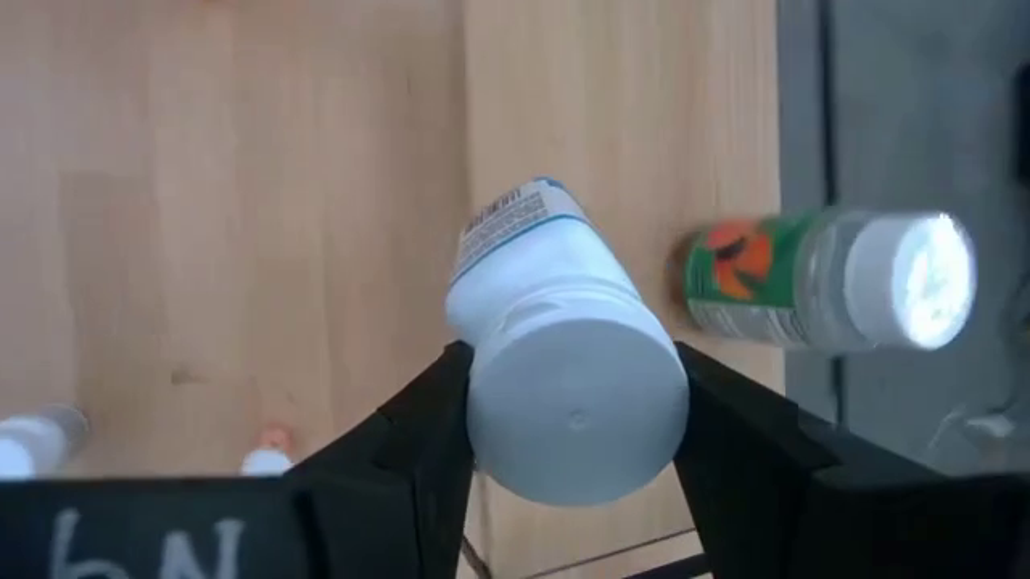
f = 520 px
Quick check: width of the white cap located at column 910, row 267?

45 millimetres

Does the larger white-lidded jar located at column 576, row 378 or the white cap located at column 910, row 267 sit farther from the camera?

The white cap

